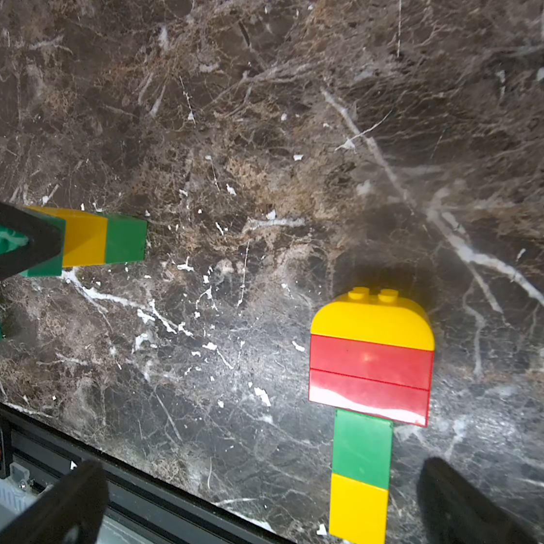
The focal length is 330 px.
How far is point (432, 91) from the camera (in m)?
0.176
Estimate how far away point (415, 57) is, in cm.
17.8
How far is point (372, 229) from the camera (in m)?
0.198
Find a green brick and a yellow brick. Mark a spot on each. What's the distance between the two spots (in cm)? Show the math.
Green brick: at (361, 447), depth ≈ 18.4 cm
Yellow brick: at (357, 511), depth ≈ 19.0 cm
Gap across the image ≈ 3.7 cm
Depth gap = 19.0 − 18.4 = 0.6 cm
Straight-line distance = √(gap across the image² + depth gap²) = √(3.7² + 0.6²) = 3.7 cm
